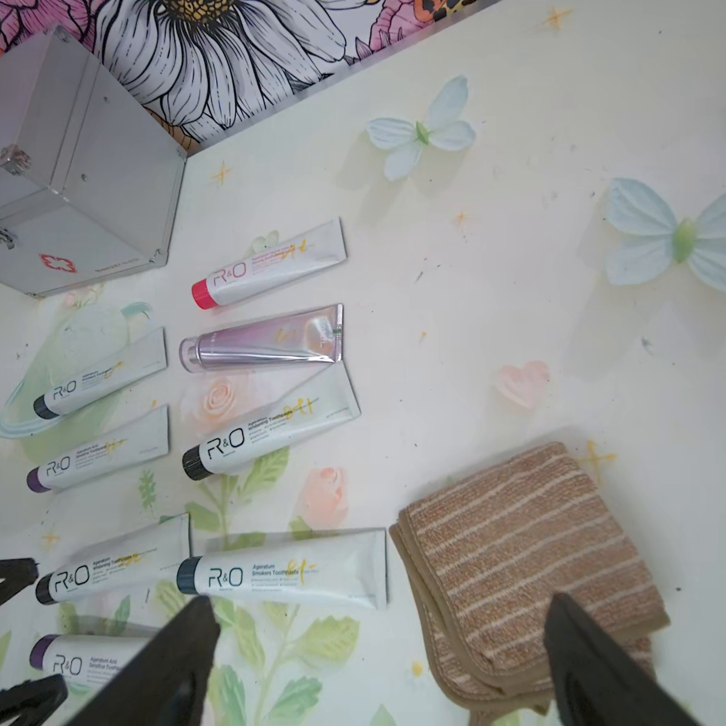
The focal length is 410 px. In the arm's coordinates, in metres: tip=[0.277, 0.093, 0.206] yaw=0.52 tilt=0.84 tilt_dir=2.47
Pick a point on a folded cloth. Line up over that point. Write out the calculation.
Folded cloth: pixel (518, 540)
Where the gripper would land: (493, 545)
Error right in the image ≈ 0.015 m
Error up in the image ≈ 0.003 m
Image right, in the arm's axes = (cos(yaw), sin(yaw)) = (cos(0.52), sin(0.52)) = (0.868, 0.497)
Image up, in the arm's axes = (-sin(yaw), cos(yaw)) = (-0.497, 0.868)
Move = error right * image right + error up * image up = 0.015 * (0.868, 0.497) + 0.003 * (-0.497, 0.868) = (0.012, 0.010) m
Goal = tip + move = (0.277, 0.093) + (0.012, 0.010) = (0.289, 0.103) m
Distance to move = sqrt(0.012^2 + 0.010^2) = 0.016 m
Lined up to begin with (within 0.02 m)? 0.016 < 0.02, so yes
